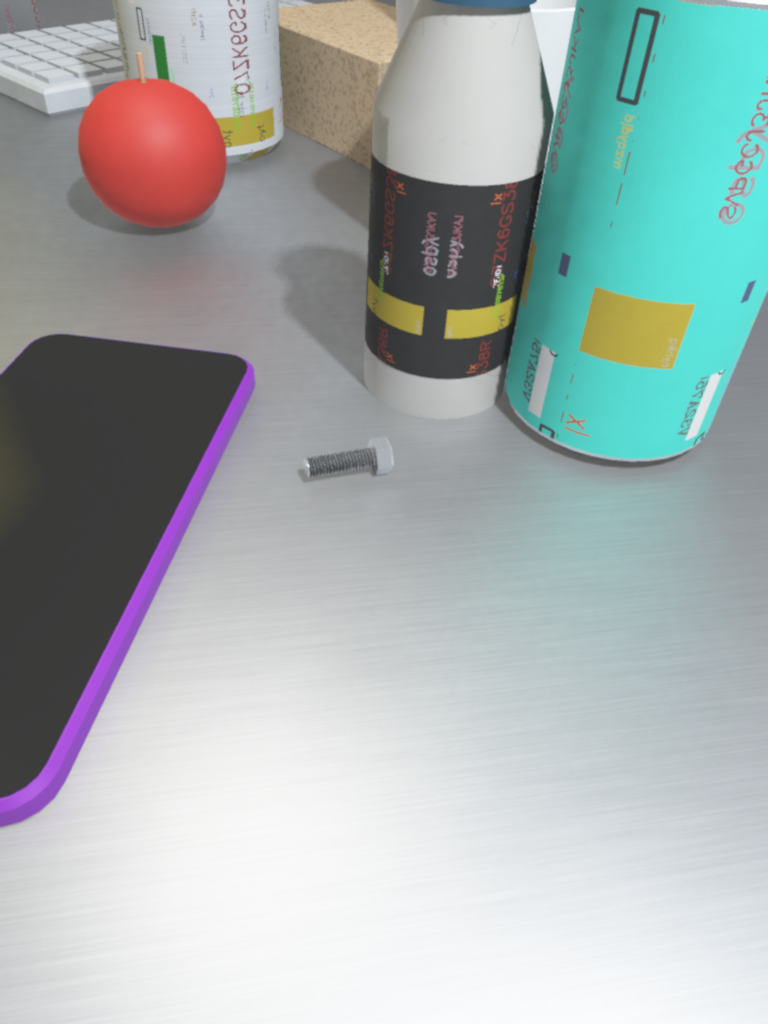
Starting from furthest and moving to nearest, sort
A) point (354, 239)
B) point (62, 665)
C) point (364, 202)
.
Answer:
point (364, 202) → point (354, 239) → point (62, 665)

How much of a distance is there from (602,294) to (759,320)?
14.3 centimetres

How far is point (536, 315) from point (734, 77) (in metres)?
0.075

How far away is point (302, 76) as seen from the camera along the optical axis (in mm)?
417

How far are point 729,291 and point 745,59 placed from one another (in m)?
0.053

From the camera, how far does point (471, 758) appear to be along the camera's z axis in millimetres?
157

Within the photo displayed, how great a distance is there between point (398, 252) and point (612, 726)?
135mm

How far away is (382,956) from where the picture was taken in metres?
0.129

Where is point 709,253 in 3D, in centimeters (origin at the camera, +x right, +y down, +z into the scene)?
(7.8, -6.2, 18.2)

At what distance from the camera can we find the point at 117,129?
296 millimetres

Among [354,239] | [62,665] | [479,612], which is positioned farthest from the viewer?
[354,239]

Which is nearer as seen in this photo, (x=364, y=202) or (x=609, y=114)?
(x=609, y=114)

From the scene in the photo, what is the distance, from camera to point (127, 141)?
0.971ft

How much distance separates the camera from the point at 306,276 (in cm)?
31.1

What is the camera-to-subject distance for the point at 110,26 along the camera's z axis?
0.540 metres

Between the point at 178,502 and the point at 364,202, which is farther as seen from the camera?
the point at 364,202

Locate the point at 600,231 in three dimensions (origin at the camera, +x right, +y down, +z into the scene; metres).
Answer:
(0.053, -0.069, 0.187)

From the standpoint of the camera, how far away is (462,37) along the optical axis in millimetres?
179

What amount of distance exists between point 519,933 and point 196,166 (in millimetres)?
294

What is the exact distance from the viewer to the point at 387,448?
0.216 m

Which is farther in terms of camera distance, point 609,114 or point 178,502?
point 178,502

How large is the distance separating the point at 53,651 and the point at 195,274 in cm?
19.2

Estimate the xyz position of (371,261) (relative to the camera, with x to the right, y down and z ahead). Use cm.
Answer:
(-0.4, -7.4, 22.4)
